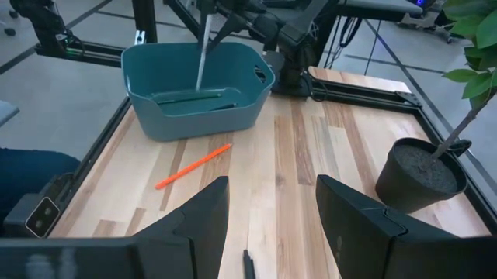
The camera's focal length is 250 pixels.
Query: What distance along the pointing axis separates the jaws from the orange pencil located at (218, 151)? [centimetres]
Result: About 35.9 cm.
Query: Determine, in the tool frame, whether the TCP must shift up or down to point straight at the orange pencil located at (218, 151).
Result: Down.
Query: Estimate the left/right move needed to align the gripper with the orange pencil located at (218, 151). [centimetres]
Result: 7.1 cm left.
